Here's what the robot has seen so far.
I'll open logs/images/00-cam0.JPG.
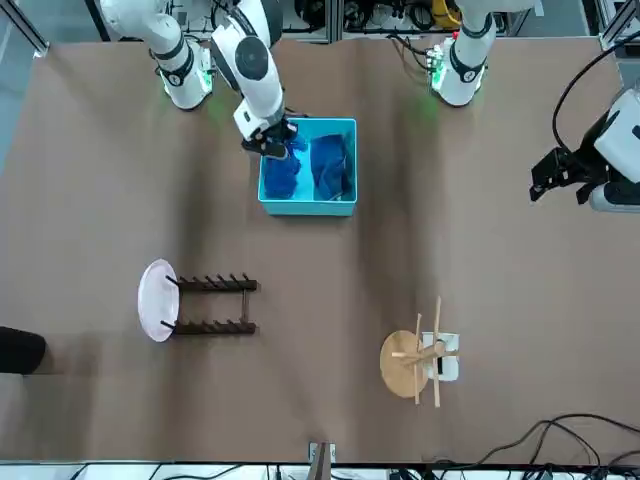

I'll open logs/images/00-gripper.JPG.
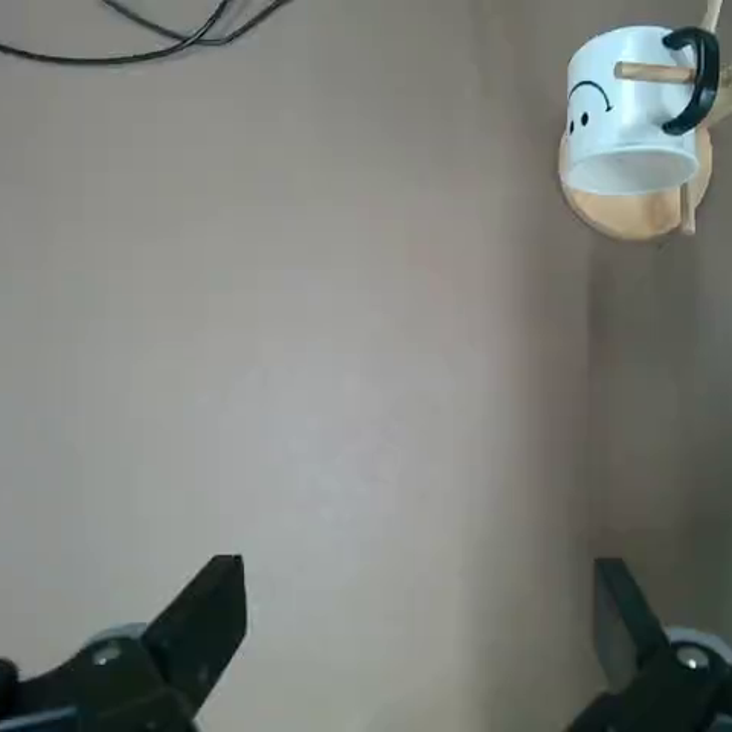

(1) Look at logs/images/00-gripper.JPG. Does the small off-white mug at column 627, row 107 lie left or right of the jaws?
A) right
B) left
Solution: A) right
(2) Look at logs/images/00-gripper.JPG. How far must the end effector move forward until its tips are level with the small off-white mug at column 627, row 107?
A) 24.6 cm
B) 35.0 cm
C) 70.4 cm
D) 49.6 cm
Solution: A) 24.6 cm
